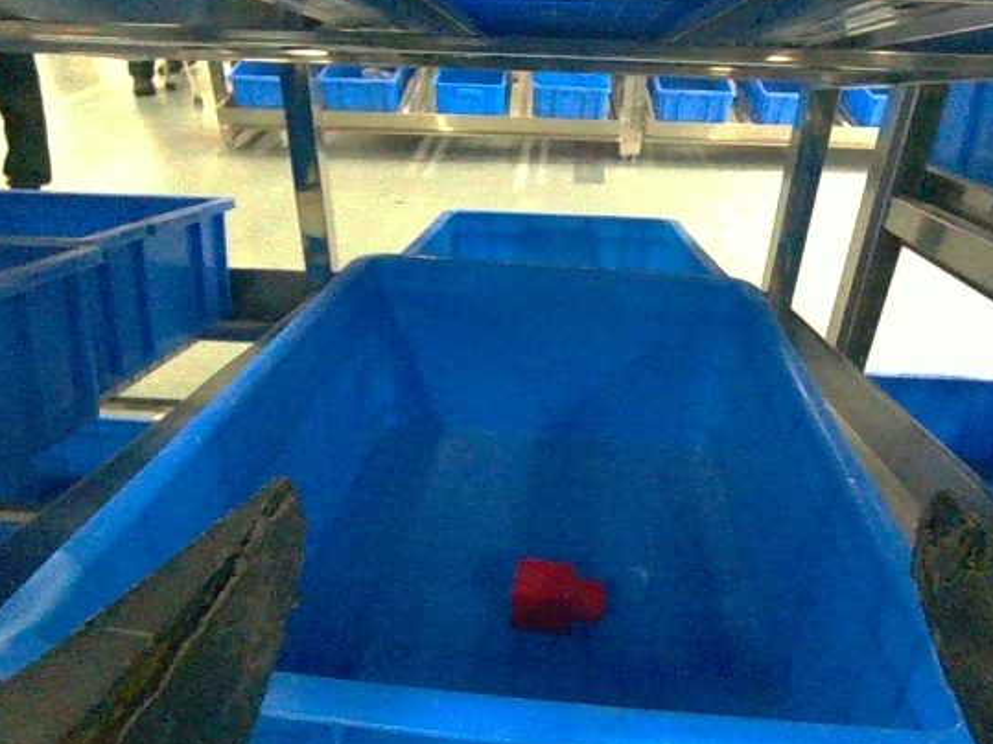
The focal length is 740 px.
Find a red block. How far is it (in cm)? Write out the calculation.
Pixel: (555, 593)
Edge pixels: (556, 634), (562, 562)
Size in pixels = √((562 - 556)² + (634 - 562)²) = 72 px
Actual size ≈ 4.4 cm
Distance = focal length · actual size / size in pixels = 740 · 4.4 / 72 = 45.2 cm
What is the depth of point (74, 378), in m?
0.708
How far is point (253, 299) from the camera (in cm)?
107.7
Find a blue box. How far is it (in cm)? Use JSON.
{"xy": [566, 437], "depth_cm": 66.4}
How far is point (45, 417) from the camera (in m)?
0.667
